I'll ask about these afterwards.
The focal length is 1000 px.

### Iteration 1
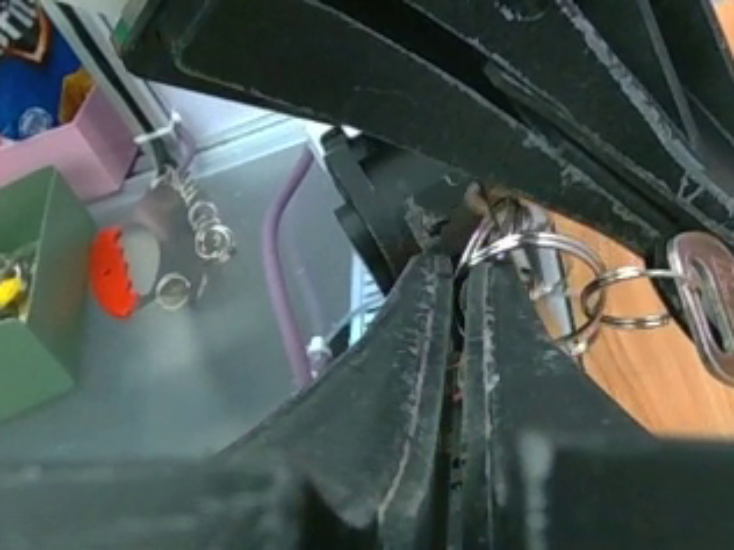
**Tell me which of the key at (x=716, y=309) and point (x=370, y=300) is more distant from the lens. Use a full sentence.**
Depth comparison of the key at (x=716, y=309) and point (x=370, y=300): the farther is point (x=370, y=300).

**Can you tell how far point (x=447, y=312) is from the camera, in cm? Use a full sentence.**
The distance between the camera and point (x=447, y=312) comes out to 12.1 cm.

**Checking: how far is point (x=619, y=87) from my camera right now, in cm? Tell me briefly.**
Point (x=619, y=87) sits 15.6 cm from the camera.

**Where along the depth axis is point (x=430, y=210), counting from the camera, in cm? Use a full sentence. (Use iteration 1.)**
The distance between the camera and point (x=430, y=210) comes out to 44.4 cm.


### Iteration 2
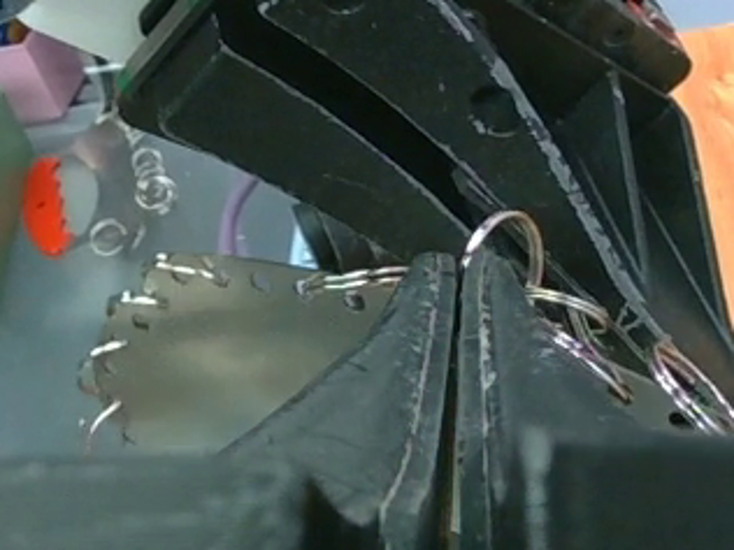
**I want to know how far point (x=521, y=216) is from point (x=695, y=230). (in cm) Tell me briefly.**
The distance from point (x=521, y=216) to point (x=695, y=230) is 5.2 cm.


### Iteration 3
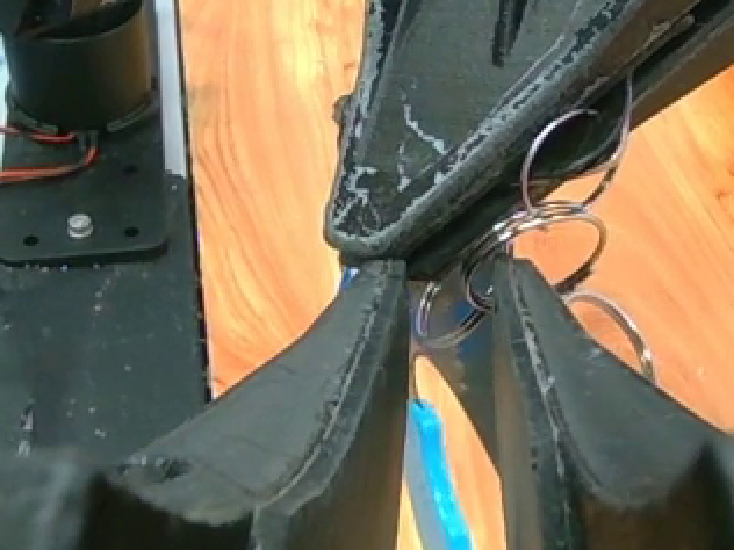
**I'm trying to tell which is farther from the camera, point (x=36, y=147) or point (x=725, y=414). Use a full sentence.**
Checking point (x=36, y=147) against point (x=725, y=414), the farther from the camera turns out to be point (x=36, y=147).

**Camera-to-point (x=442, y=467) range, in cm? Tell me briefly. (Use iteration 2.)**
In camera coordinates, point (x=442, y=467) has a depth of 8.8 cm.

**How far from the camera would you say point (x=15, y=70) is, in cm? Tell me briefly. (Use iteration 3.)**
Point (x=15, y=70) is at a depth of 44.6 cm.


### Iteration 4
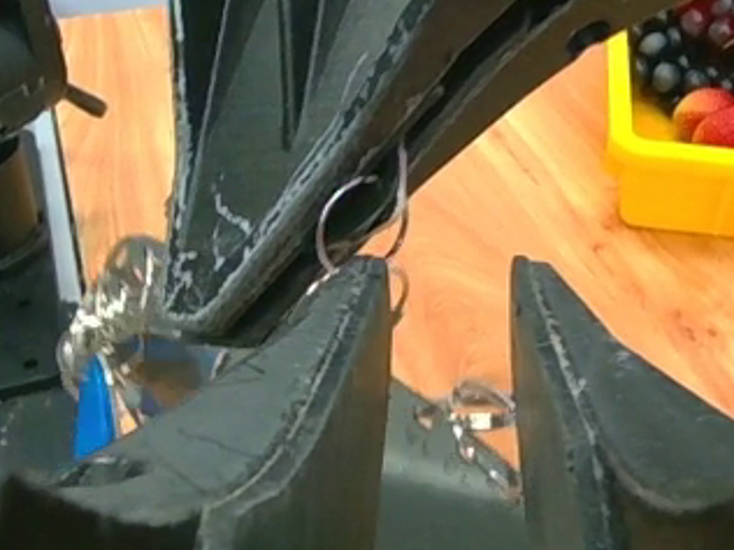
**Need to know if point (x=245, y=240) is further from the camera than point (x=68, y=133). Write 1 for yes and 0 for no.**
0

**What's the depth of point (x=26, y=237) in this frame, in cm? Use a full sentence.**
From the viewpoint of this photo, point (x=26, y=237) is 49.8 cm away.

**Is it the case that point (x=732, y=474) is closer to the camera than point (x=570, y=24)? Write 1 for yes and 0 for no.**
1

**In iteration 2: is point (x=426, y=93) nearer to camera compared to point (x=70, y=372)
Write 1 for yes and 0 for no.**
1

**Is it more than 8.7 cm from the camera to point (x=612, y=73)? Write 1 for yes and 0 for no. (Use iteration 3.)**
1

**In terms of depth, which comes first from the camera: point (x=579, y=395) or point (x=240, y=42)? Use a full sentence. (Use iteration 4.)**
Looking at point (x=579, y=395) and point (x=240, y=42), the camera sits closer to point (x=579, y=395).

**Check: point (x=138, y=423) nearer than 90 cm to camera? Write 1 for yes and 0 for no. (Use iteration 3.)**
1

